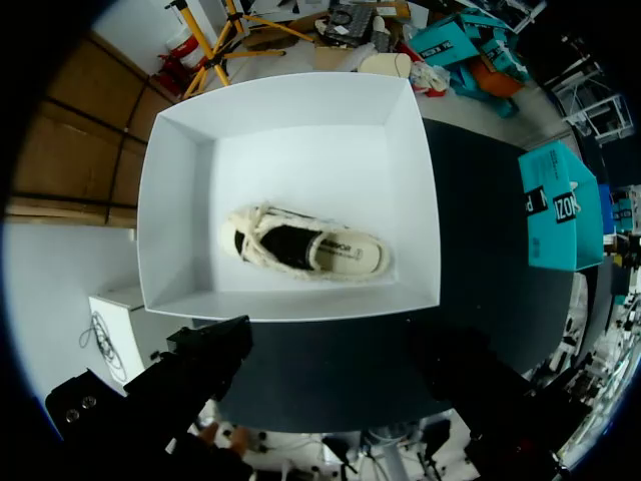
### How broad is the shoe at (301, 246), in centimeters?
around 8.1 cm

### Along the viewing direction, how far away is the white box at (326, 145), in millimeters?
around 340 mm

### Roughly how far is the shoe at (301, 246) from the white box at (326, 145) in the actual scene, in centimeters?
around 19.0 cm

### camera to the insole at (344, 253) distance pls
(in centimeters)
around 31.7 cm

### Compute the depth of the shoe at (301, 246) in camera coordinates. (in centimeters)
around 27.5 cm

